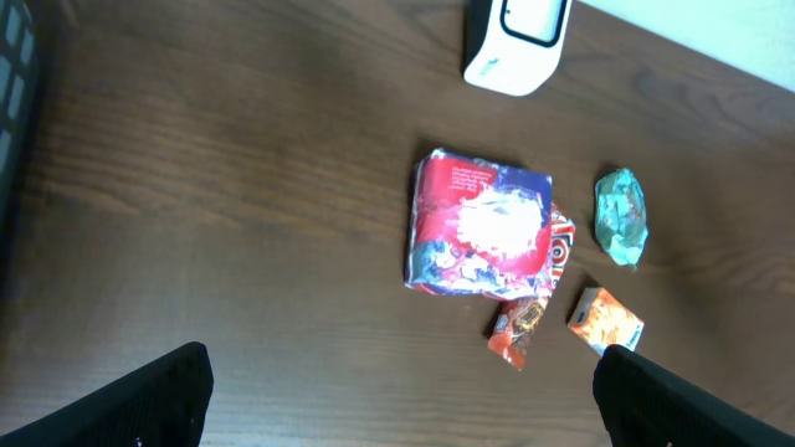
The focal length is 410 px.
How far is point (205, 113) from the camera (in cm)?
33.4
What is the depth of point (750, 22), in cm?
54.0
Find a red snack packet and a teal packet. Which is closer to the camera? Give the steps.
Red snack packet: pixel (523, 311), depth ≈ 38.9 cm
Teal packet: pixel (622, 231), depth ≈ 44.0 cm
Depths: 38.9 < 44.0
Closer: red snack packet
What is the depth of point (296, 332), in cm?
33.6
